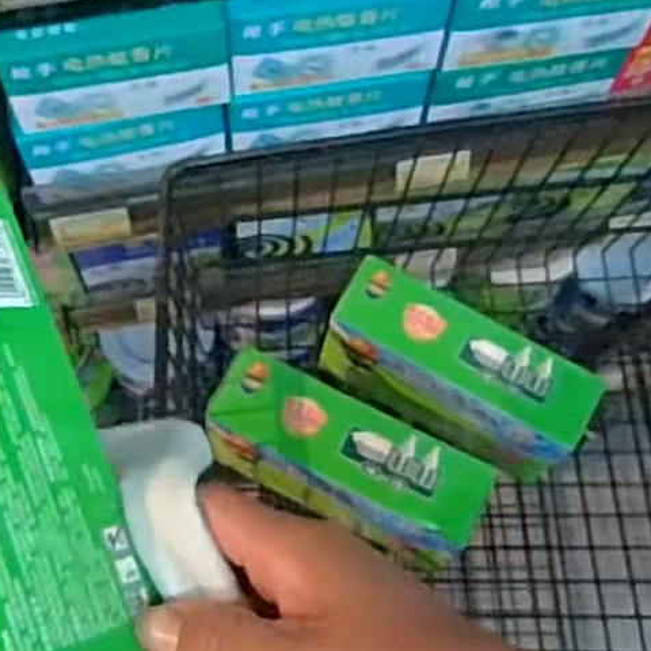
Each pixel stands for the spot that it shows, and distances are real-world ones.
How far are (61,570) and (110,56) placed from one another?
0.44 m

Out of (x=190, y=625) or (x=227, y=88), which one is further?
(x=227, y=88)

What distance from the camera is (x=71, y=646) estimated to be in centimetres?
27.7

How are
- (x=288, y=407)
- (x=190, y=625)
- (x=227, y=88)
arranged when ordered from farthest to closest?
(x=227, y=88) > (x=288, y=407) > (x=190, y=625)

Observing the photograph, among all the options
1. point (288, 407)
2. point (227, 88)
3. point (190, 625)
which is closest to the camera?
point (190, 625)

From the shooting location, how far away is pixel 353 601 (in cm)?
27.6

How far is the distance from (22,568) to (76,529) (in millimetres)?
24

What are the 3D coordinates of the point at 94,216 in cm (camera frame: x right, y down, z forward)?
(-19.6, -9.2, 76.1)

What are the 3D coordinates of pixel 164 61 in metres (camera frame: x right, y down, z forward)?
(-0.114, -0.186, 0.641)

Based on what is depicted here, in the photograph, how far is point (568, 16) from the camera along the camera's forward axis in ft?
2.27

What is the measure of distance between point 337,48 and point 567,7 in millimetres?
170

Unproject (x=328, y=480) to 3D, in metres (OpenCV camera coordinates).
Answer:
(0.001, 0.101, 0.594)

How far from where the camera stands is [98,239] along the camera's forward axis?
0.77m

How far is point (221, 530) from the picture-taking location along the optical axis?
30.6 centimetres

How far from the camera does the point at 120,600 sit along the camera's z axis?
29.7 centimetres

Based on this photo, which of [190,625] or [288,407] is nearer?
[190,625]

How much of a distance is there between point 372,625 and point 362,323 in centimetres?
38.3

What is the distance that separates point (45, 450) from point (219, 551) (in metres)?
0.07

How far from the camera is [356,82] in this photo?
2.339 ft

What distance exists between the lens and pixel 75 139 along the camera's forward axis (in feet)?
2.28

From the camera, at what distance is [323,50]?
2.223 ft

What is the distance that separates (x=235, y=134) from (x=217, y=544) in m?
0.49
